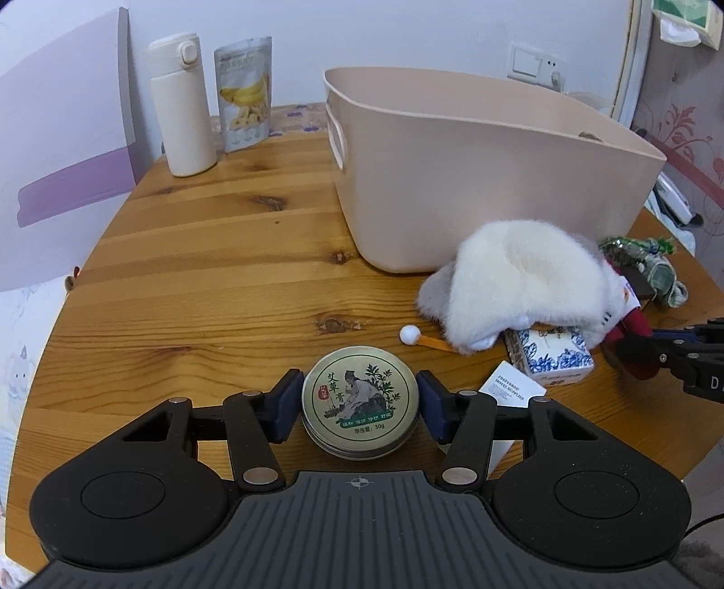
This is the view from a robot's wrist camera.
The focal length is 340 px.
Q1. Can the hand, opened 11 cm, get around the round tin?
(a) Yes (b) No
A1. (a)

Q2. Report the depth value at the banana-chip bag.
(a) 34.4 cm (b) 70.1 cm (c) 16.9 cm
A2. (a)

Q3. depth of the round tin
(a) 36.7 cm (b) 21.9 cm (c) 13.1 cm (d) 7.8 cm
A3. (c)

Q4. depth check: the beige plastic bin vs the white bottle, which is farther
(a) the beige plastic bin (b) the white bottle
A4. (b)

